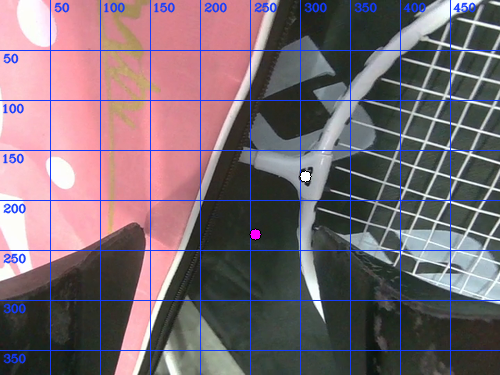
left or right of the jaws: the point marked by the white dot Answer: Right, that's it.
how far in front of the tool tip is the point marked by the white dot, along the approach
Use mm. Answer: About 16 millimeters, forward only.
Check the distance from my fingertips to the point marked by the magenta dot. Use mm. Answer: 31 millimeters from the fingertips.
